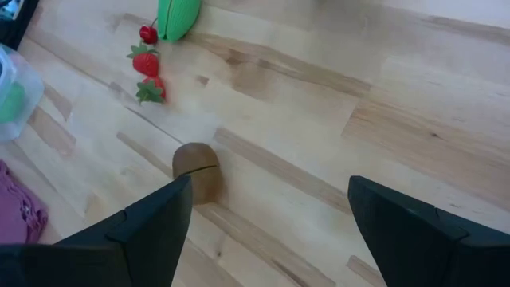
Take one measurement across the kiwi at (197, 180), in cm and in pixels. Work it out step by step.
Actual size ≈ 6.2 cm
Edges: (194, 143), (200, 203)
Size in the image = sqrt((200 - 194)^2 + (203 - 143)^2) = 60 px
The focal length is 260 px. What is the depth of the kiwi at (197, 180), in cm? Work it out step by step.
Distance = focal length * actual size / size in the image = 260 * 6.2 / 60 = 26.9 cm
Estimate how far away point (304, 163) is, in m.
0.252
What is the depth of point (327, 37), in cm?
26.4
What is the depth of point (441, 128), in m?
0.209
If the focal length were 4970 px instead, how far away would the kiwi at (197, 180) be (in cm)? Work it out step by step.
Distance = focal length * actual size / size in the image = 4970 * 6.2 / 60 = 513.6 cm
